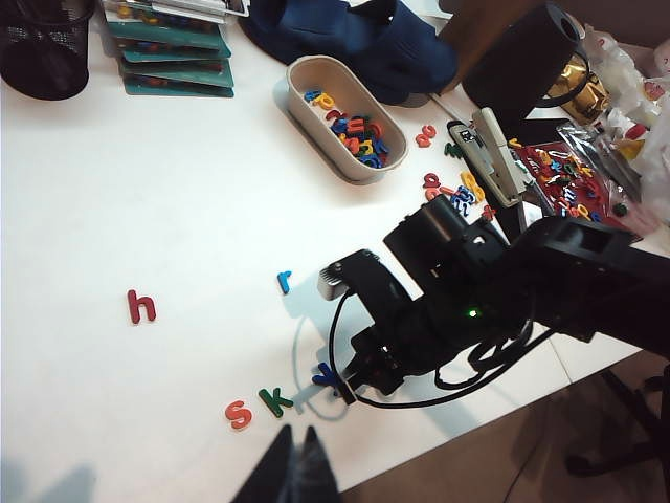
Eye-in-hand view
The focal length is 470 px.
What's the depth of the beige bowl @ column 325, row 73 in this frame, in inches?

The camera is 26.3 in from the beige bowl @ column 325, row 73.

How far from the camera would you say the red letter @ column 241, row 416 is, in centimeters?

It's roughly 43.8 cm from the lens.

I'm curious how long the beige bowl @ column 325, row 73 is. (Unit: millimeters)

Around 187 mm, longest side.

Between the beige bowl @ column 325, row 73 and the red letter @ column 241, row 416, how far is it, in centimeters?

About 46.7 cm, straight-line.

